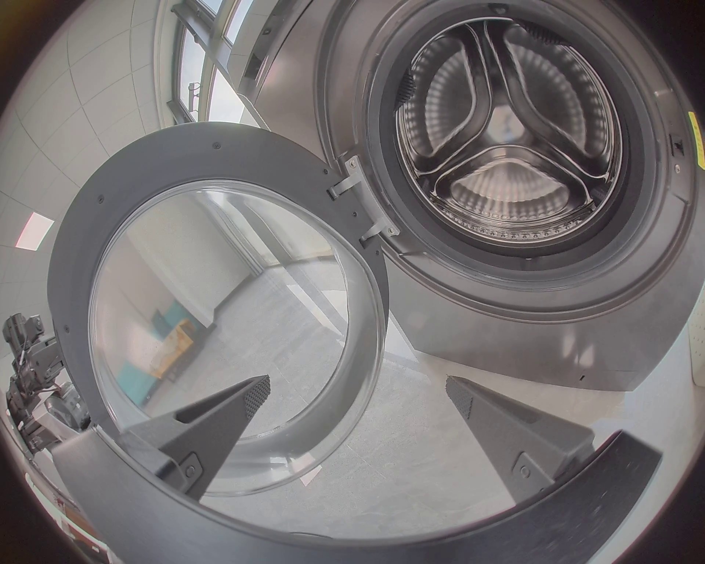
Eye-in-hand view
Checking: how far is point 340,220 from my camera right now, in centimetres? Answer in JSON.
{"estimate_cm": 23.9}
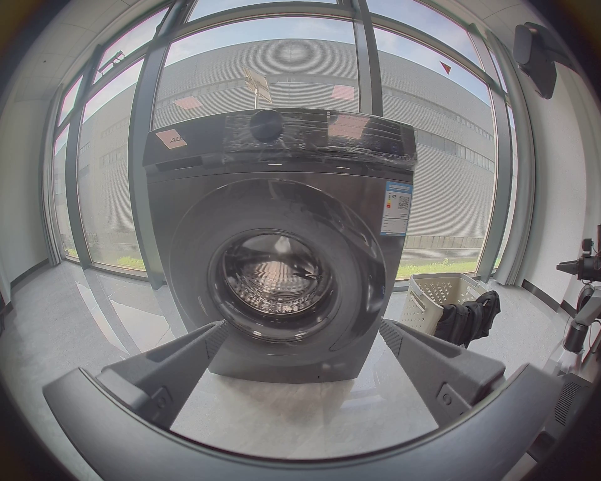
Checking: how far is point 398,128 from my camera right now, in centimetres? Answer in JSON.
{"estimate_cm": 24.9}
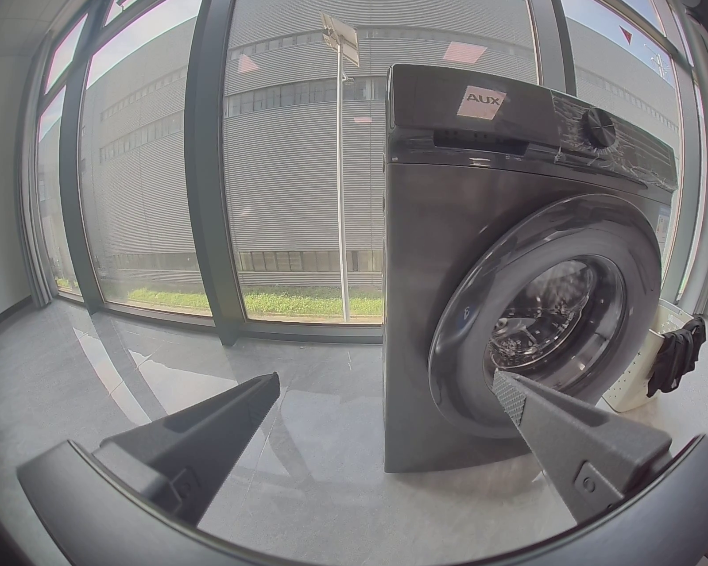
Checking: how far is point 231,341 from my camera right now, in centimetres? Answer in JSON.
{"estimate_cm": 106.2}
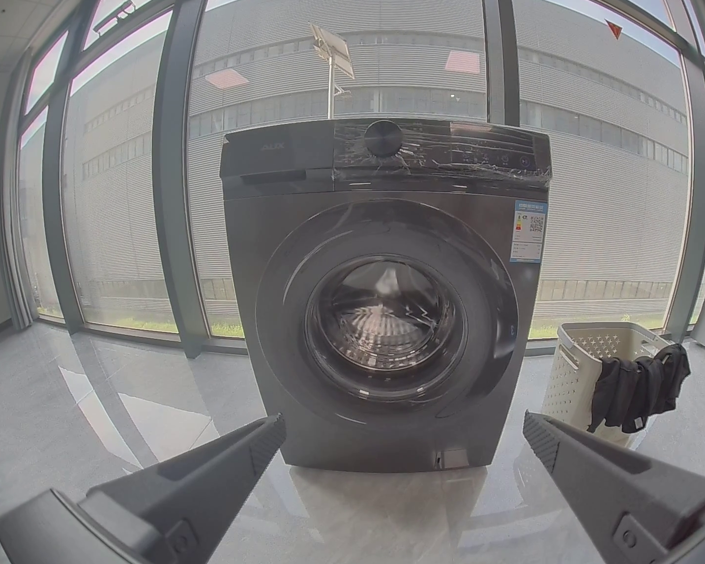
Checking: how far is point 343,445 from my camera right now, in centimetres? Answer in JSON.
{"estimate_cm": 57.3}
